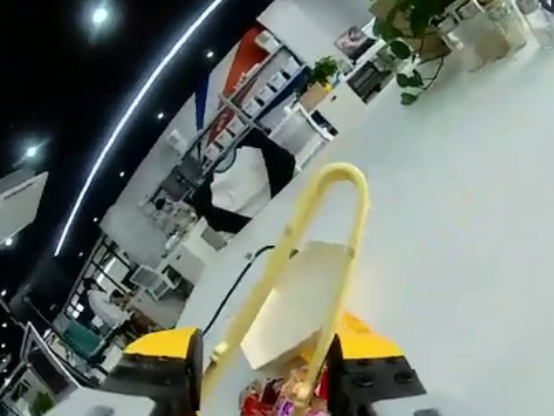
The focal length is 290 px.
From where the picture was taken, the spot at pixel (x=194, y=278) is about 136 in away.
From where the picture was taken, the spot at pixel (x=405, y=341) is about 8 in away.
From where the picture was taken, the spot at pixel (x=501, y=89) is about 13 in away.
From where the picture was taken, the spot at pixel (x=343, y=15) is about 161 in away.
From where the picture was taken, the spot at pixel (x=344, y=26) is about 163 in away.
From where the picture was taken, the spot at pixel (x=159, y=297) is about 142 in away.
